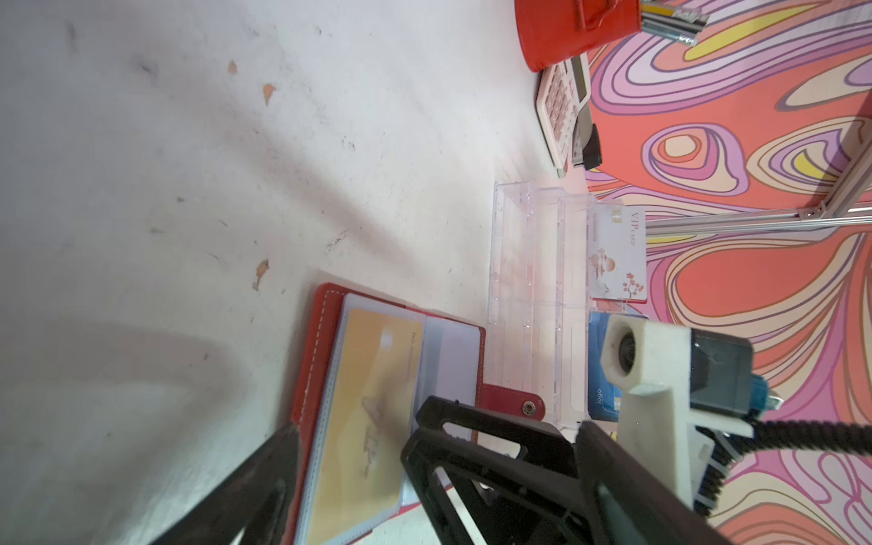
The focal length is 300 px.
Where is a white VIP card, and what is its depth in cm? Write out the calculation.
Location: (616, 224)
Edges: (616, 205), (618, 300)
Size in the image = sqrt((618 - 616)^2 + (300 - 205)^2) = 95 px
Physical size: about 8.7 cm
Distance from the camera = focal length * physical size / size in the image = 300 * 8.7 / 95 = 27.5 cm
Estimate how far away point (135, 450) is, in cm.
8.5
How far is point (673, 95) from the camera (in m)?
0.54
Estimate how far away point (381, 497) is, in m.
0.15
